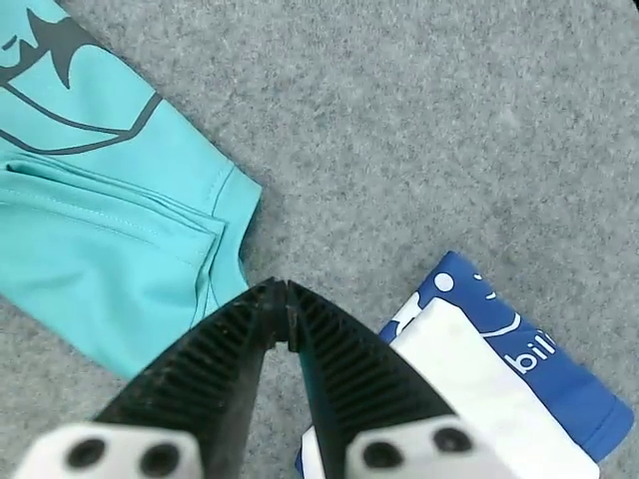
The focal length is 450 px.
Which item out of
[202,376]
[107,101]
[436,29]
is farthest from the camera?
[436,29]

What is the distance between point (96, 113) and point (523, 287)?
270 millimetres

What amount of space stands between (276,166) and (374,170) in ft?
0.19

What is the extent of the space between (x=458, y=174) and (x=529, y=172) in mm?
48

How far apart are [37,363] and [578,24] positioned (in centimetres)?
36.2

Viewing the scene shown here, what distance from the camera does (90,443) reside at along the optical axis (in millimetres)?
74

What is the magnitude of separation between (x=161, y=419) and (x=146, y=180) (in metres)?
0.17

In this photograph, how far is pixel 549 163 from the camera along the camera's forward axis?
0.28 metres

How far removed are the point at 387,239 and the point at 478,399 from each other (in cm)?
10.6

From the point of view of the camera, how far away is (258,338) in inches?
4.45

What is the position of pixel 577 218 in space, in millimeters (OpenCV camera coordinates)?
(171, -10, 295)

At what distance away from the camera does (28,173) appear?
22.3cm

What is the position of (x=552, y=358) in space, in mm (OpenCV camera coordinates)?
(149, 78, 284)

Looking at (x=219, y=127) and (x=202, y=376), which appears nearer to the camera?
(x=202, y=376)

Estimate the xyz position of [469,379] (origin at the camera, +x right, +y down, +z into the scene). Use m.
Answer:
(0.088, 0.083, 0.259)

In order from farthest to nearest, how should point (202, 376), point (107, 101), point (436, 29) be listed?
point (436, 29) > point (107, 101) > point (202, 376)

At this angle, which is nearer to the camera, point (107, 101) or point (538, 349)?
point (107, 101)

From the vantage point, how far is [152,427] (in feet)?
0.26

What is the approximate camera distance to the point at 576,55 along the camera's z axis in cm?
27.6

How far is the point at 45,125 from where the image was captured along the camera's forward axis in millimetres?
221

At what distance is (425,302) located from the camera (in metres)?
0.26

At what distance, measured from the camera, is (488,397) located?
0.27 m
